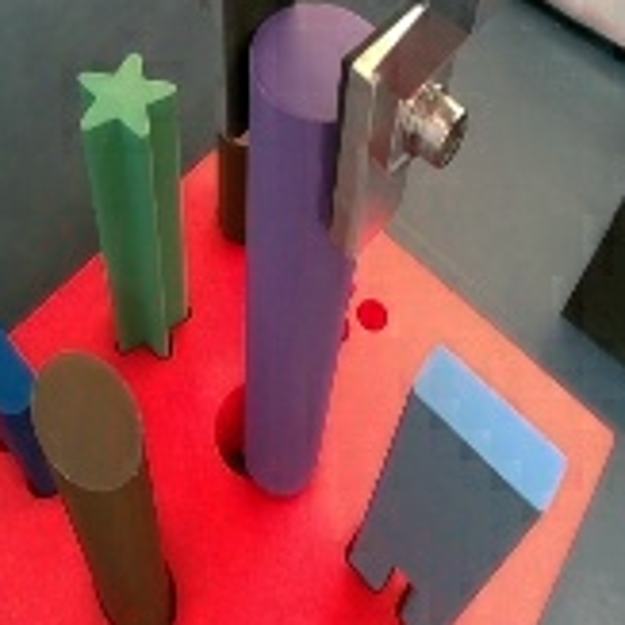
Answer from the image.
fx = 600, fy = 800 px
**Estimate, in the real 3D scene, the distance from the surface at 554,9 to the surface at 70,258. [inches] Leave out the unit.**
17.7

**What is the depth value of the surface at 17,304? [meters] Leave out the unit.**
0.312

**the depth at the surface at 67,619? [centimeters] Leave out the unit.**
21.9

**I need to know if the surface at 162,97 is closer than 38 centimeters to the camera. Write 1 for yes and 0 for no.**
1

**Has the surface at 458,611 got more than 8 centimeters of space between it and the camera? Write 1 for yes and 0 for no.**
1

